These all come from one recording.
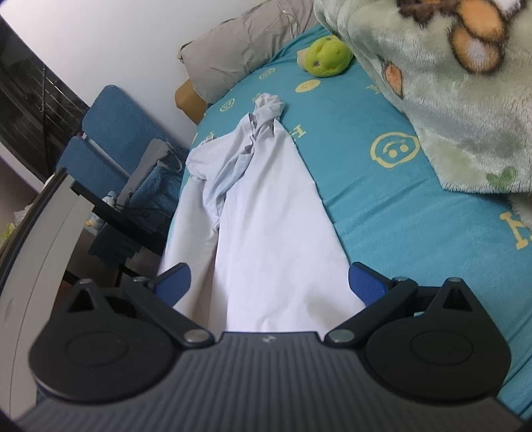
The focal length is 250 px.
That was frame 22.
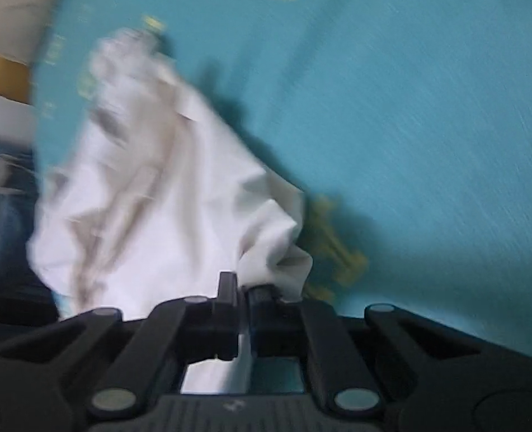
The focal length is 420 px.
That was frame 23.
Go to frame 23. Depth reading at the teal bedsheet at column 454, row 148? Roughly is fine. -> ~17 centimeters
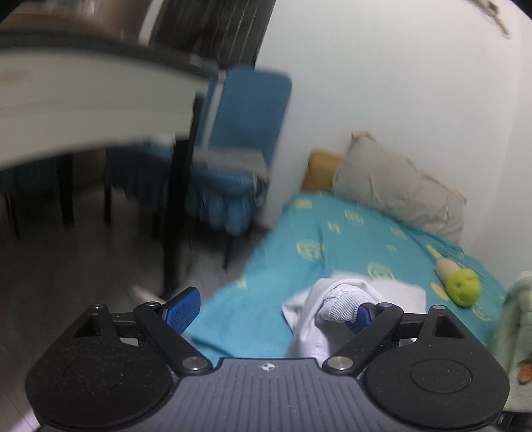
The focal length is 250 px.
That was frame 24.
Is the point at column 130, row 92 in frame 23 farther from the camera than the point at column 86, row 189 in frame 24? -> no
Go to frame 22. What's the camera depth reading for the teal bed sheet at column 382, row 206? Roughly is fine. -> ~26 centimeters
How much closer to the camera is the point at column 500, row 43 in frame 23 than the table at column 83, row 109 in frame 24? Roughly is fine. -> 13 centimeters
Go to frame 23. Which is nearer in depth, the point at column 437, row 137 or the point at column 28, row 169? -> the point at column 437, row 137
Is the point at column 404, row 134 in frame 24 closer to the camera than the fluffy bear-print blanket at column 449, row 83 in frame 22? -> no
